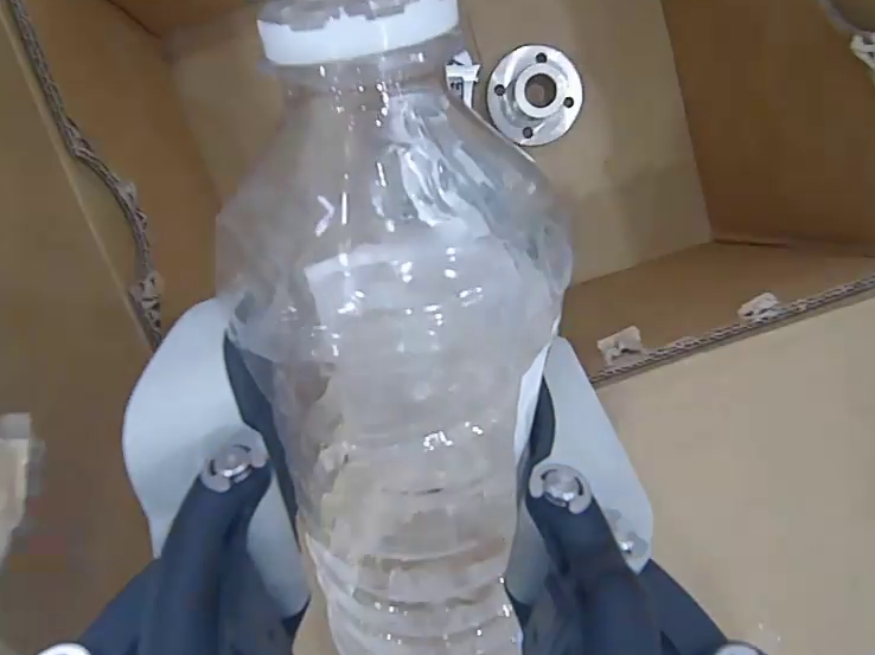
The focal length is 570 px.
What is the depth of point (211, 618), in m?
0.071
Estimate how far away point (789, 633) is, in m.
0.225
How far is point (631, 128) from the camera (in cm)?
34.8
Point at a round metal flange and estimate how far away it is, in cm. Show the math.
Position in the image: (542, 96)
Opposite edges: (499, 60), (568, 129)
Apparent size = sqrt((568 - 499)^2 + (129 - 60)^2) = 98 px
Physical size: about 5.8 cm
Depth = focal length * physical size / apparent size = 570 * 5.8 / 98 = 33.7 cm
